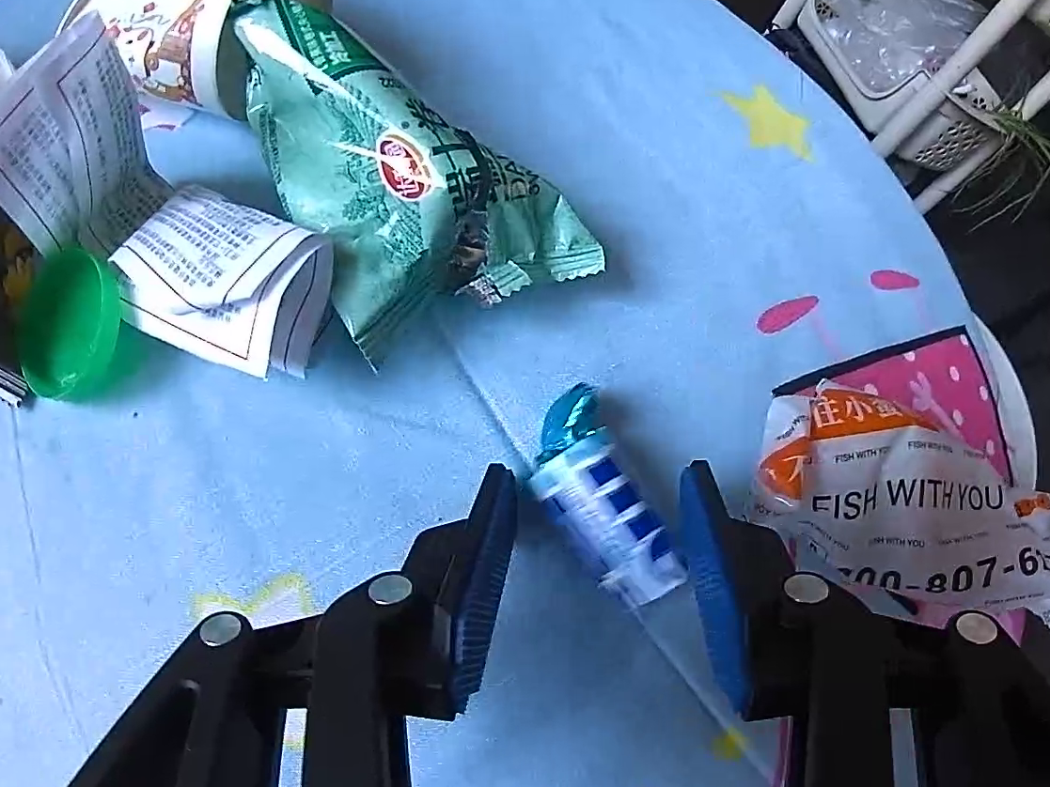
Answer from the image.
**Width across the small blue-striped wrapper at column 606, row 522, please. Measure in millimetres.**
19 millimetres

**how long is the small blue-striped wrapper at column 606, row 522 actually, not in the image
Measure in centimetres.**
5.0 centimetres

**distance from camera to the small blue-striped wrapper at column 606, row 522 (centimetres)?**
11.7 centimetres

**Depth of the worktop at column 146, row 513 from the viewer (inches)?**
3.8 inches

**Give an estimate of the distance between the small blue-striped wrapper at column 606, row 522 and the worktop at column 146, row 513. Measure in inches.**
4.1 inches

